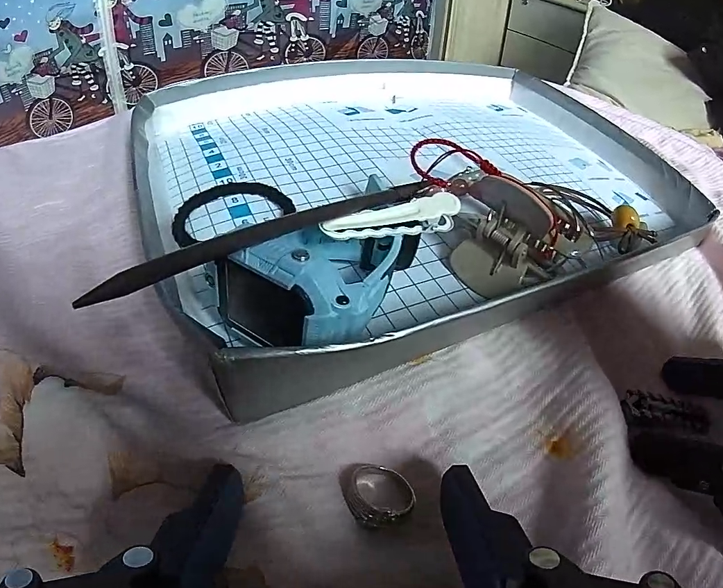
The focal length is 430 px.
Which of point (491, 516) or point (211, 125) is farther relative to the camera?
point (211, 125)

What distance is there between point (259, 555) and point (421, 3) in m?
1.17

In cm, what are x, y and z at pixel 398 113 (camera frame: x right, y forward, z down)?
(3.0, 31.0, -14.1)

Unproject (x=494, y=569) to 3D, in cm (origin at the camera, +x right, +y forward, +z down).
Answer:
(2.6, 6.4, 4.9)

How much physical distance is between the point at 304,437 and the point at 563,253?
0.12 meters

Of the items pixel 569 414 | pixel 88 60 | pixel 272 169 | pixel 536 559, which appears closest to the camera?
pixel 536 559

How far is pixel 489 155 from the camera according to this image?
27.5 centimetres

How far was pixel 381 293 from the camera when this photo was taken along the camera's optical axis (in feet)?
0.47

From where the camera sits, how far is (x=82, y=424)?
10.3 cm

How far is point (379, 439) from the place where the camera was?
0.13m

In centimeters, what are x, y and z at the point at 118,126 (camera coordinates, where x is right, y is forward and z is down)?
(-19.0, 28.7, -14.4)

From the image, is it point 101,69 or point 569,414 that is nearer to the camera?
point 569,414

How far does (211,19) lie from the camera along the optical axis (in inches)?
26.53

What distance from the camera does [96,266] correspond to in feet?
0.54

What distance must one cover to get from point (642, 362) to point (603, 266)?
0.156 feet

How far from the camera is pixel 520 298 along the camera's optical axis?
5.50 inches

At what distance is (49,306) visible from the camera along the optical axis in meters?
0.14

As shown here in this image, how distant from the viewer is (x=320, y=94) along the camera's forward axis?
311 millimetres

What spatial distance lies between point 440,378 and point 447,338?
0.01m

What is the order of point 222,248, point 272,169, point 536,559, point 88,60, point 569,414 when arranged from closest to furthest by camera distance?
point 536,559
point 222,248
point 569,414
point 272,169
point 88,60

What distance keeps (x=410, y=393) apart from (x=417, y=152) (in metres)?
0.18

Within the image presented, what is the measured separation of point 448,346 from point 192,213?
136 mm

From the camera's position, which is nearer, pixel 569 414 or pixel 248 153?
pixel 569 414
